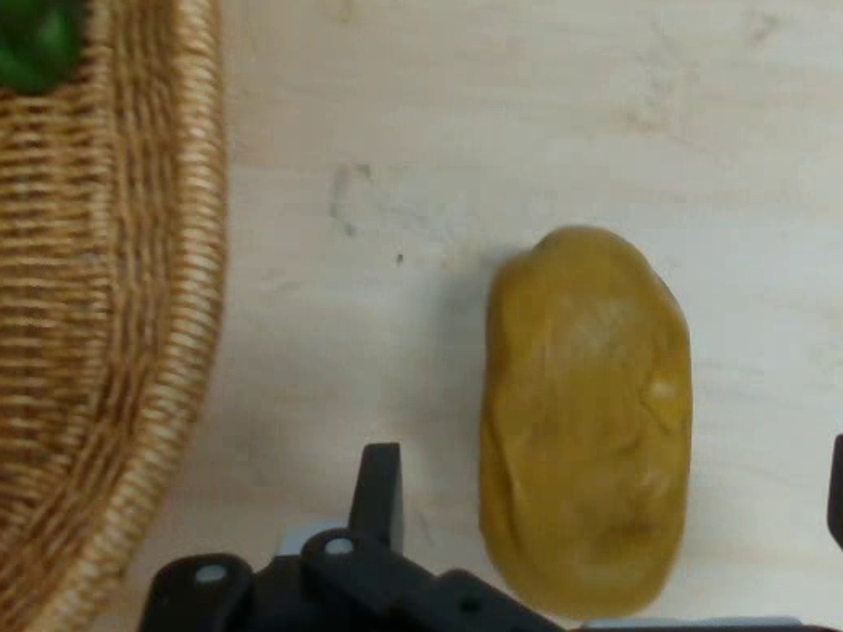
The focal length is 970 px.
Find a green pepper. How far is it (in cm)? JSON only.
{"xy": [4, 28], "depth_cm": 24.4}
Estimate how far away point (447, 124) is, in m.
0.29
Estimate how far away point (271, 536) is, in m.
0.27
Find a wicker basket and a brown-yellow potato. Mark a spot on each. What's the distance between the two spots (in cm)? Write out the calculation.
Wicker basket: at (100, 342), depth: about 26.4 cm
Brown-yellow potato: at (587, 418), depth: about 22.0 cm
Difference in the image plane: about 12.7 cm
Depth difference = 26.4 - 22.0 = 4.4 cm
Total distance = sqrt(difference in the image plane^2 + depth difference^2) = sqrt(12.7^2 + 4.4^2) = 13.4 cm
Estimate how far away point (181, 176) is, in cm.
20.4
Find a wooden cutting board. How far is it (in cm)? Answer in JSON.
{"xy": [809, 149], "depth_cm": 28.3}
